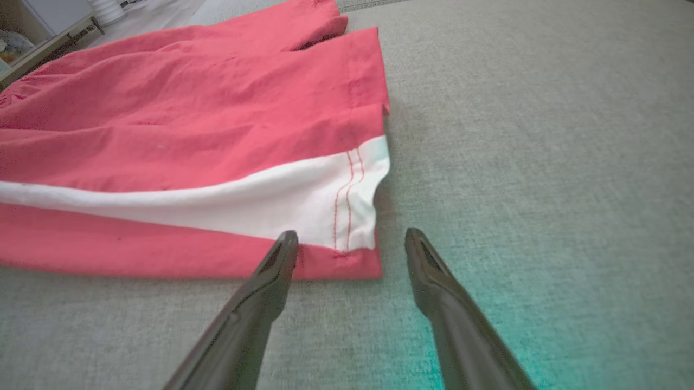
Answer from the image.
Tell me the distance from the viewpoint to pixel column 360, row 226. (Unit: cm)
10.3 centimetres
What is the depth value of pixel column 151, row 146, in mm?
150 millimetres
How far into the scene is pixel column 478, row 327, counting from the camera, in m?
0.064 metres
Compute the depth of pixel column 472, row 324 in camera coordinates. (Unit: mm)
65 millimetres
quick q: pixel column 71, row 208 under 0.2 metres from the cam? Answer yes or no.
yes
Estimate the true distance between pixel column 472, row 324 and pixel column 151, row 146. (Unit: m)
0.178 metres
